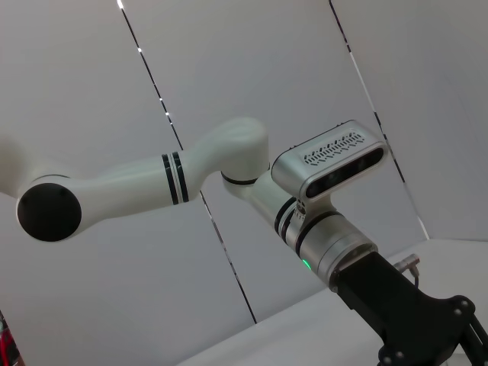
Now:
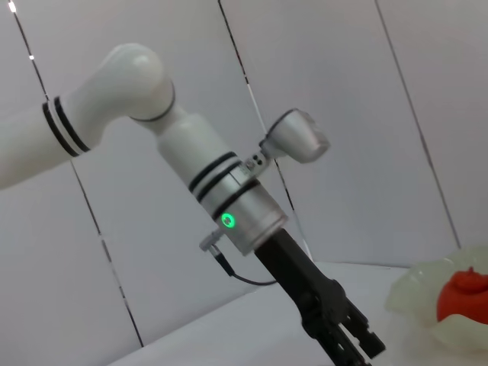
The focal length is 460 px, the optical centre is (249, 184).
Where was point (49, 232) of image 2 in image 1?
[165, 214]
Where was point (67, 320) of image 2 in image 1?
[185, 296]
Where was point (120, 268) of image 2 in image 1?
[231, 247]
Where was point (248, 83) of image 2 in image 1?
[350, 53]
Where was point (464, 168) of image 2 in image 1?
out of view
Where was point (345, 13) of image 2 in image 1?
out of view
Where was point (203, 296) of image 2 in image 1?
[311, 274]
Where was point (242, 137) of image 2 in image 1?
[346, 111]
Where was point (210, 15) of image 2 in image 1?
out of view
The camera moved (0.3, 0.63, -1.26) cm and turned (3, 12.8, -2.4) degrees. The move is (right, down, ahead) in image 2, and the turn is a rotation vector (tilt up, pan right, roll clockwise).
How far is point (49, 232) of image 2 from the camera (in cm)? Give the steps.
Same point in image 1: (165, 214)
Lens distortion: small
With the camera's turn undone = (165, 214) rotated by (-3, -12.8, 2.4) degrees = (50, 235)
Disparity in y = 235 − 232 = 3 px, too small to triangulate
Estimated depth ≈ 90.6 cm
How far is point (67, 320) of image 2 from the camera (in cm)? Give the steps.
Same point in image 1: (185, 296)
Lens distortion: small
With the camera's turn undone = (185, 296) rotated by (-3, -12.8, 2.4) degrees = (67, 324)
Disparity in y = 324 − 320 = 4 px, too small to triangulate
Estimated depth ≈ 89.8 cm
